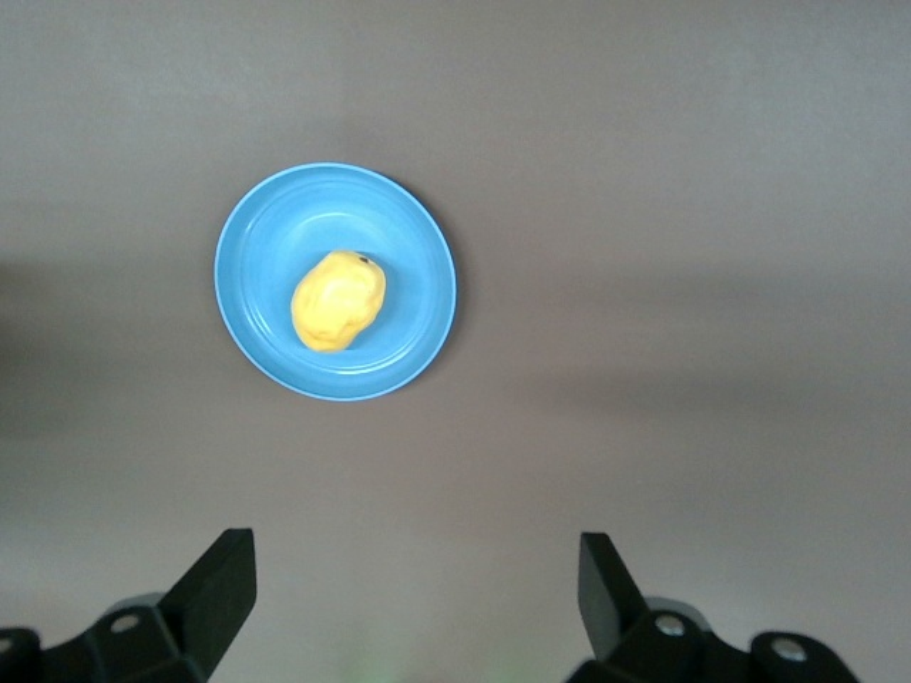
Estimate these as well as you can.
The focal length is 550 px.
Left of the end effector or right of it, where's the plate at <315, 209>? left
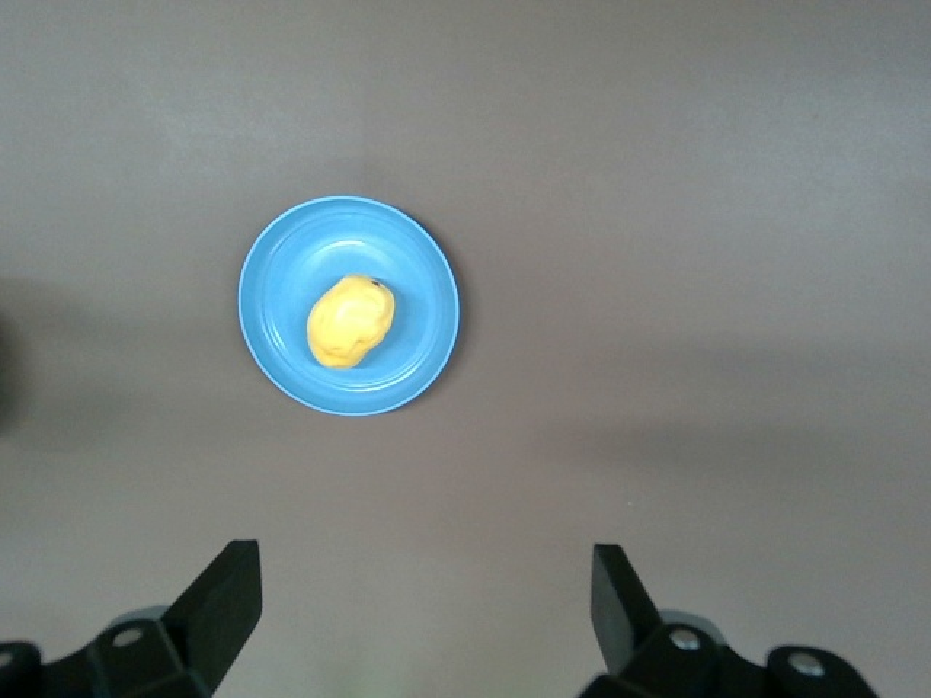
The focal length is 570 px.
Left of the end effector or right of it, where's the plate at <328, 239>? left
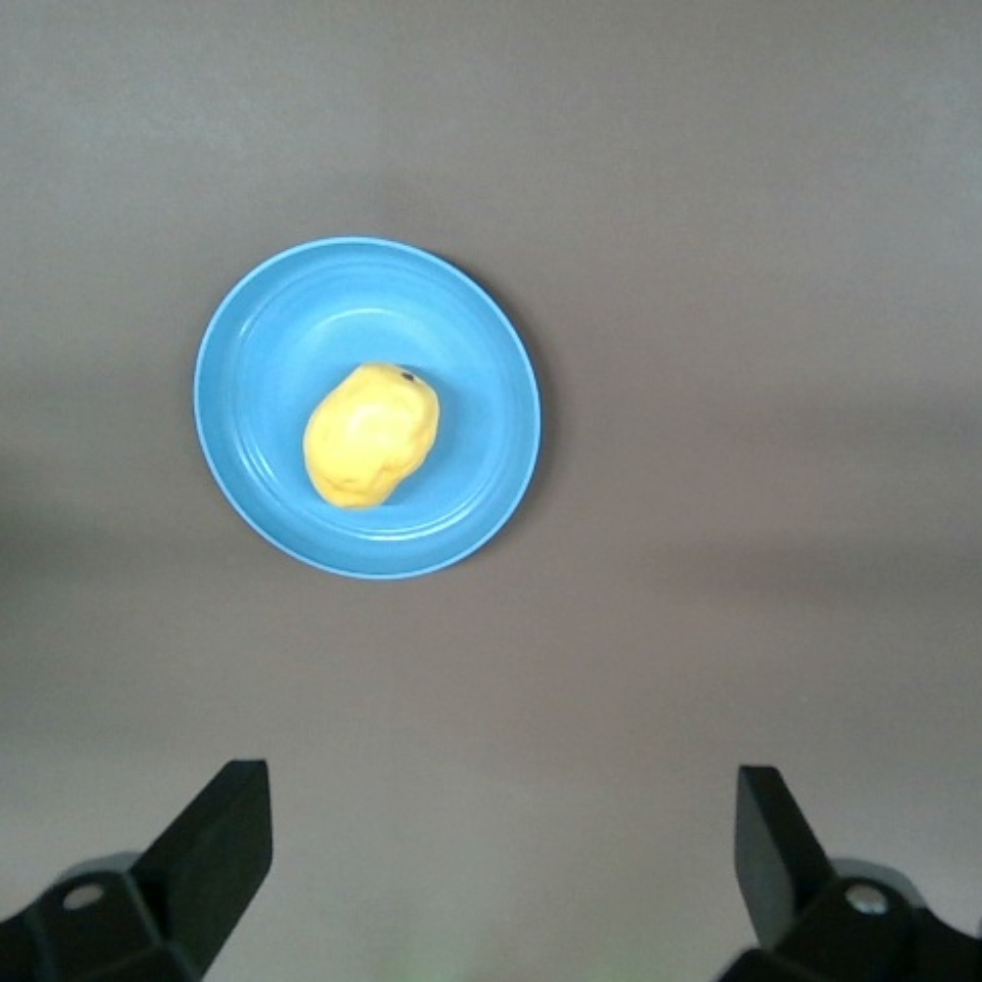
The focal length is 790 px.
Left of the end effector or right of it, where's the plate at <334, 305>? left
